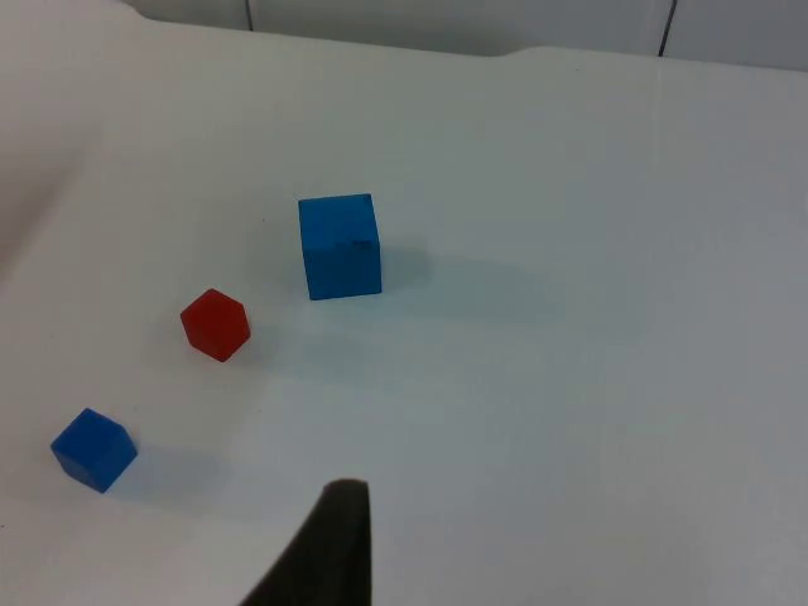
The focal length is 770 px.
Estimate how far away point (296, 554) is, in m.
0.093
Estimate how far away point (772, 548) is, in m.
0.400
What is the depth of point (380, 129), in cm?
64.5
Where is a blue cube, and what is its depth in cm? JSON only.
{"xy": [337, 226], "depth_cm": 49.3}
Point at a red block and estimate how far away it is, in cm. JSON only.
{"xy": [215, 321], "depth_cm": 47.1}
